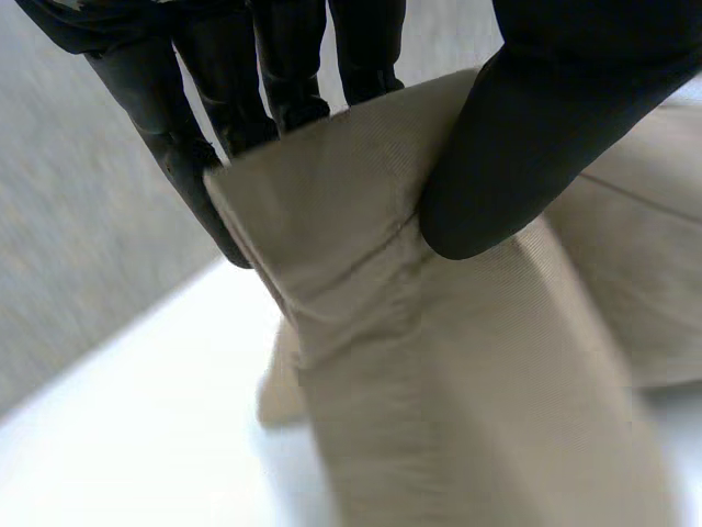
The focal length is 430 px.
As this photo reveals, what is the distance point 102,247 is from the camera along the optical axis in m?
0.564

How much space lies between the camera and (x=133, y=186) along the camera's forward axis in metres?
0.565

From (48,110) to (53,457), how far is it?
38.4 cm

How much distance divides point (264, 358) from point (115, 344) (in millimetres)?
269

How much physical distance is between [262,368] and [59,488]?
208mm

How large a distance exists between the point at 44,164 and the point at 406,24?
1.907 feet

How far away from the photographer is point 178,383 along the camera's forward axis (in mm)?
449

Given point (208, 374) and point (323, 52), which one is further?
point (323, 52)

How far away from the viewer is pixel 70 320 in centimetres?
56.5

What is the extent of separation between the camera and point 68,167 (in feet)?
1.712

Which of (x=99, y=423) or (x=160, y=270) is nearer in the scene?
(x=99, y=423)

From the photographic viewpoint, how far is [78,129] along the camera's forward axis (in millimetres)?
517

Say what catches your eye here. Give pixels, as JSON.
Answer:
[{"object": "tan cloth", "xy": [439, 384]}]

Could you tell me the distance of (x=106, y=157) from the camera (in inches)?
21.29

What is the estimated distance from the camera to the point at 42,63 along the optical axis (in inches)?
19.04

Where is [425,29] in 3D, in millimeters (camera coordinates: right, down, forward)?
(127, -414, 743)

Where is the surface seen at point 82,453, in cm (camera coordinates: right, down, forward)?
(-26.1, 18.1, 41.4)
